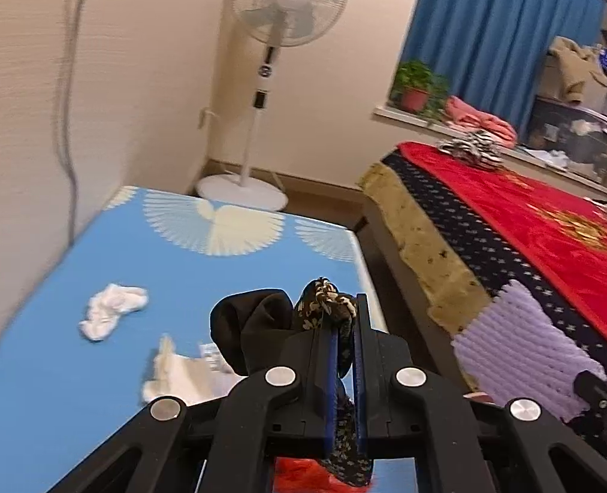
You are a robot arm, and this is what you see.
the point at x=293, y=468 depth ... 26.6 centimeters
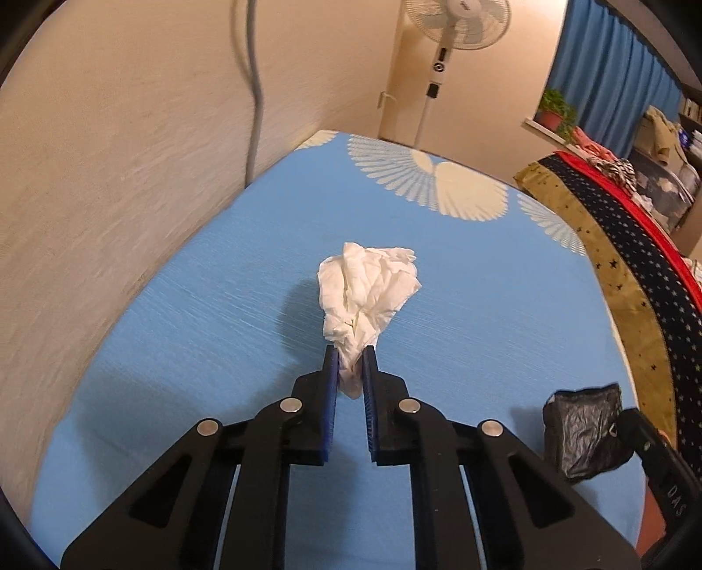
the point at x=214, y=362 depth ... 13.5 centimeters
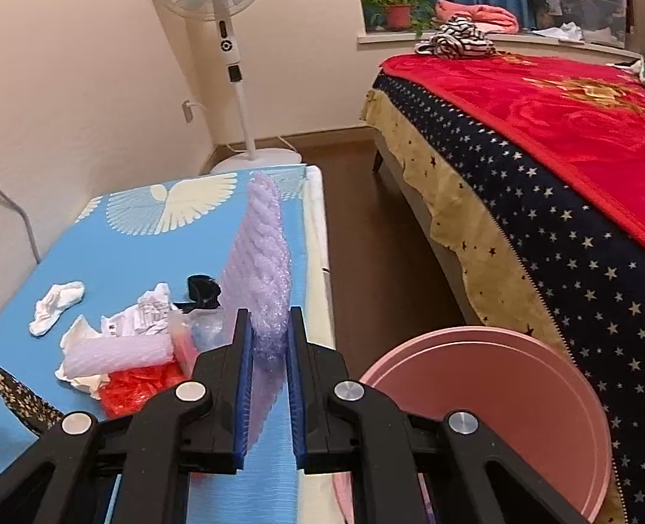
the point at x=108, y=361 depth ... 25.1 centimeters
